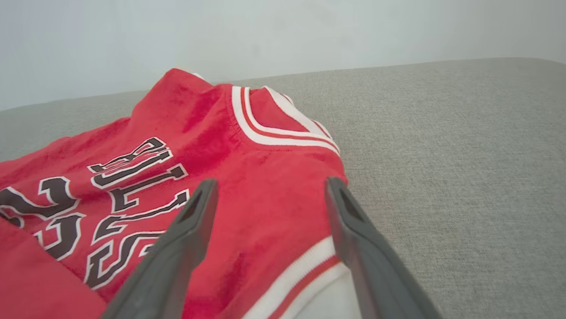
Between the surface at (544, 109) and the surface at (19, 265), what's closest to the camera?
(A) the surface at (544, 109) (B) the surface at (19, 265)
(B)

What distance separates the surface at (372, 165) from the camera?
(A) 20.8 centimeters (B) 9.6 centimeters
(A)

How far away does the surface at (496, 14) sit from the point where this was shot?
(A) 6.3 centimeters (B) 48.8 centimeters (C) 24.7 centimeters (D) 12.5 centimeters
(B)

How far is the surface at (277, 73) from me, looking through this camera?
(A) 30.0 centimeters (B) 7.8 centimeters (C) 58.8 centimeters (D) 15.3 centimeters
(C)

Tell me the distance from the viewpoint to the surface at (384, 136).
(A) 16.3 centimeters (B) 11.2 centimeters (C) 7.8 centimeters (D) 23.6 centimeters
(D)

